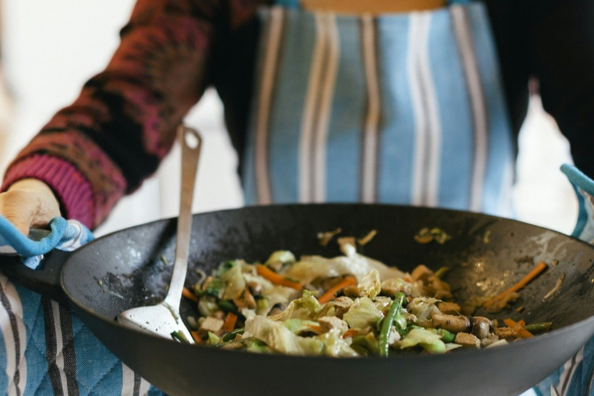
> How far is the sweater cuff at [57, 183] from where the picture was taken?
The estimated depth of the sweater cuff at [57, 183] from the camera is 763 mm.
